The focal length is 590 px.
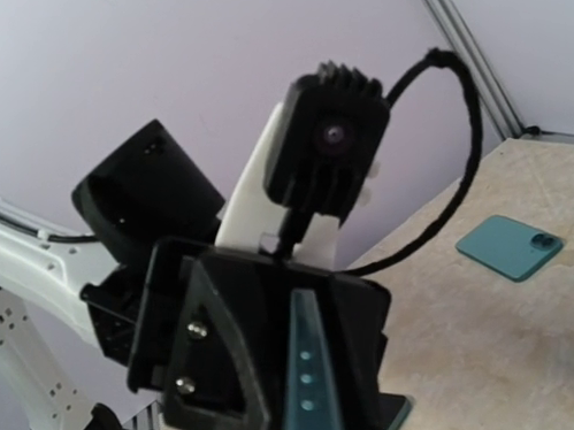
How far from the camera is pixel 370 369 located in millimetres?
175

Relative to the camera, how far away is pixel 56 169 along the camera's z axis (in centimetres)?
79.1

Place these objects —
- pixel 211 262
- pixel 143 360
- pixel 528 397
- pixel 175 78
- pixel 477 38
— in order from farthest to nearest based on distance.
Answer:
pixel 477 38 > pixel 175 78 > pixel 528 397 > pixel 143 360 > pixel 211 262

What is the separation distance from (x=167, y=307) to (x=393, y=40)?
76.6 cm

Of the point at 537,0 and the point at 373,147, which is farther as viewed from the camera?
the point at 537,0

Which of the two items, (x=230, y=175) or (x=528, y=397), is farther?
(x=230, y=175)

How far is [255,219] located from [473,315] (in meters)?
0.430

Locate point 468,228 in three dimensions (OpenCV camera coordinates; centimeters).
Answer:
(24.1, 1.7, 76.0)

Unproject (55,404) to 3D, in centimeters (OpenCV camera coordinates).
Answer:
(-24.0, 19.4, 56.6)

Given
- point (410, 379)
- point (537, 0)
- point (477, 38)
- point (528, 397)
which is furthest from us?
point (477, 38)

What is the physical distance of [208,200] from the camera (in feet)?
0.992

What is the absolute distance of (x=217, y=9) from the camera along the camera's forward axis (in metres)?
0.815

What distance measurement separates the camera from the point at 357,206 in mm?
923

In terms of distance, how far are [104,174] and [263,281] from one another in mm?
113

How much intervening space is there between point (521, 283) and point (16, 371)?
521mm

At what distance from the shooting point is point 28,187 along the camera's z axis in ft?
2.572

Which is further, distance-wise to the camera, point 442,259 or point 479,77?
point 479,77

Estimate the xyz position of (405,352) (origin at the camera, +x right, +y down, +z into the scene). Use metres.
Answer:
(0.128, 0.148, 0.617)

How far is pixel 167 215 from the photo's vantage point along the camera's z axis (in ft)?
0.941

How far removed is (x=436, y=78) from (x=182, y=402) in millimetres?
828

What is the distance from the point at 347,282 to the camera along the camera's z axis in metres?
0.221

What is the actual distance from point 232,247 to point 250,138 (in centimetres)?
63.4

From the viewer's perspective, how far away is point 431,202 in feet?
2.941
